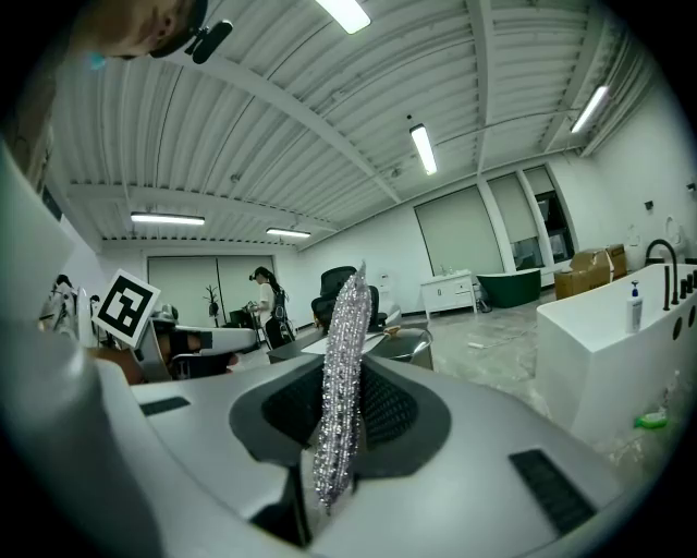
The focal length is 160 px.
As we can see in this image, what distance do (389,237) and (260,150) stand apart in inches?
127.84

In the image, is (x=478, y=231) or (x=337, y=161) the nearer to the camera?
(x=337, y=161)

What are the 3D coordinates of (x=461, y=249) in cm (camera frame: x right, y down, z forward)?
(251.9, -59.2, 317.2)

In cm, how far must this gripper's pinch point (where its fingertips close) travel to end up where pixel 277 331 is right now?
218.7

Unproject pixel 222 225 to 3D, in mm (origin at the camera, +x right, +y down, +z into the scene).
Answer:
(-2728, -1121, 3040)

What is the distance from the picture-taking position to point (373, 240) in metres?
4.23

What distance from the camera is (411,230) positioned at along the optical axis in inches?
145.94

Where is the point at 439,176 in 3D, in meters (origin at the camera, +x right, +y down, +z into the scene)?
(2.026, -2.185, 2.994)

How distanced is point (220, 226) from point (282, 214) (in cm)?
147.2

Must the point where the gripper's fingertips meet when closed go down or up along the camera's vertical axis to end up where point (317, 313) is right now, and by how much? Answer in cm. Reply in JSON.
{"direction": "down", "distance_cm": 23.9}

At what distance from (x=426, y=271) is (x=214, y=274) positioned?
5291 mm

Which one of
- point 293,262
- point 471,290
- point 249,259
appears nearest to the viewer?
point 471,290

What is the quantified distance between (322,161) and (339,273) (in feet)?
6.34

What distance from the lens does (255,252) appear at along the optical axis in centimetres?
451.6

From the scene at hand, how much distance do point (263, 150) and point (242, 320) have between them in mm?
3710

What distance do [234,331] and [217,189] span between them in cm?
294.7

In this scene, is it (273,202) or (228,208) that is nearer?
(228,208)

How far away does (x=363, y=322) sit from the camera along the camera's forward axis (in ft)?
0.28

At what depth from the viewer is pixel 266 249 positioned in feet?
15.74

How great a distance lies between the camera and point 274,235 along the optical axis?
4493 millimetres

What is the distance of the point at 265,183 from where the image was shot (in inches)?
88.78

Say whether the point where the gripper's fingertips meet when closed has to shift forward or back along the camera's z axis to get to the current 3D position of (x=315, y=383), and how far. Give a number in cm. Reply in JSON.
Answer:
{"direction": "back", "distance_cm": 2.8}

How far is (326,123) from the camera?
4.860 ft

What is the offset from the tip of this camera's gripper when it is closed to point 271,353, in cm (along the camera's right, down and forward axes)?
(-42.5, 39.6, 74.4)

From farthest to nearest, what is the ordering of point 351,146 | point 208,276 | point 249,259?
point 249,259, point 208,276, point 351,146

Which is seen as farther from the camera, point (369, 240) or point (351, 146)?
point (369, 240)

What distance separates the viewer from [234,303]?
12.837ft
